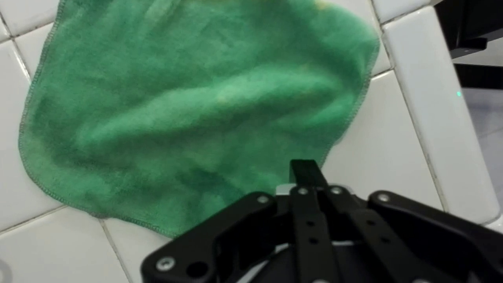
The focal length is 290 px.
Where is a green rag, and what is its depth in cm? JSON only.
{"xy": [193, 91], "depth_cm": 19.4}
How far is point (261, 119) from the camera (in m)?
0.194
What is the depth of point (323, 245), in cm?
8.6
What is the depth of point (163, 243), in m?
0.203
